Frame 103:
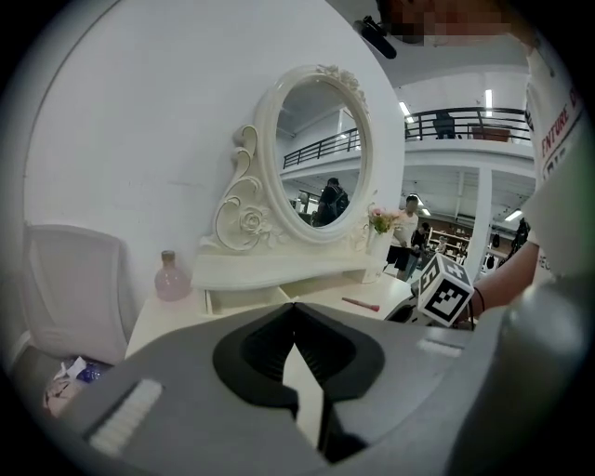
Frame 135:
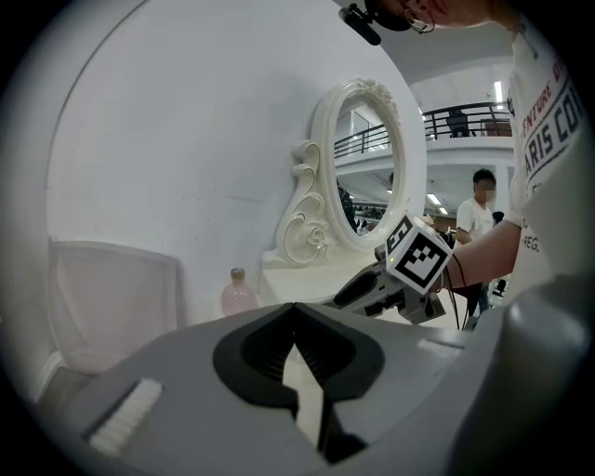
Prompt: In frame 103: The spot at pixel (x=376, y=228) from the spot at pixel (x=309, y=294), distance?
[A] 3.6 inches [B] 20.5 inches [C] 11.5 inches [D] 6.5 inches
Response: B

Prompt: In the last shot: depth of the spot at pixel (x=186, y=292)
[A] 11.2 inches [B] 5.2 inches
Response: A

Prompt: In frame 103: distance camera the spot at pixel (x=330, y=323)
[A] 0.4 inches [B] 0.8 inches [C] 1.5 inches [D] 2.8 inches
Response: D

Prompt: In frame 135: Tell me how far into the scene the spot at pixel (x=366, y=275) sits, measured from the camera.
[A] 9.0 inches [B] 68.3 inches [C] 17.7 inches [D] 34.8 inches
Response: A

